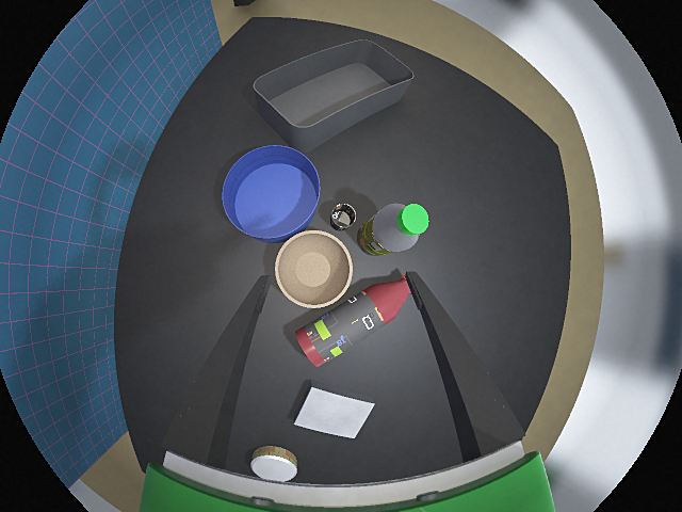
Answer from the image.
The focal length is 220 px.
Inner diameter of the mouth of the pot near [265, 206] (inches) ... 5.1
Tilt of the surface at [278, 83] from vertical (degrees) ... 0
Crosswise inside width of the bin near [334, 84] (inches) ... 5.5
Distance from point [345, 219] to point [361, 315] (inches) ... 5.6
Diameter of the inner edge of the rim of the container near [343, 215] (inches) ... 1.2
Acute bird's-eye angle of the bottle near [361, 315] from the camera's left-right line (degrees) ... 31
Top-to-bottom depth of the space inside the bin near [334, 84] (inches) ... 2.7
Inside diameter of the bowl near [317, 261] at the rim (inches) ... 3.6
